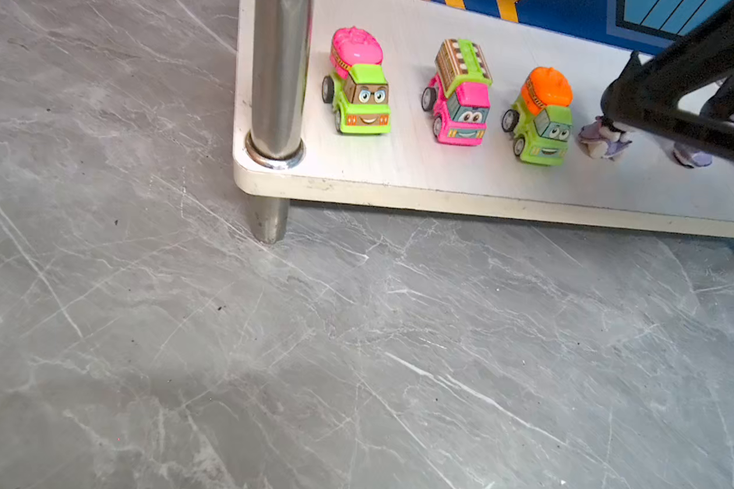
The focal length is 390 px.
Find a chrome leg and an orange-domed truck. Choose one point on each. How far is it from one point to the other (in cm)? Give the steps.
Chrome leg: at (265, 208), depth ≈ 23.0 cm
Orange-domed truck: at (537, 121), depth ≈ 24.2 cm
Offset in the image plane ≈ 17.3 cm
Depth offset = 24.2 − 23.0 = 1.2 cm
Total distance = √(offset in the image plane² + depth offset²) = √(17.3² + 1.2²) = 17.3 cm
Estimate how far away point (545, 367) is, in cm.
26.6
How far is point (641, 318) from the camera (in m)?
0.311
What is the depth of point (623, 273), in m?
0.331
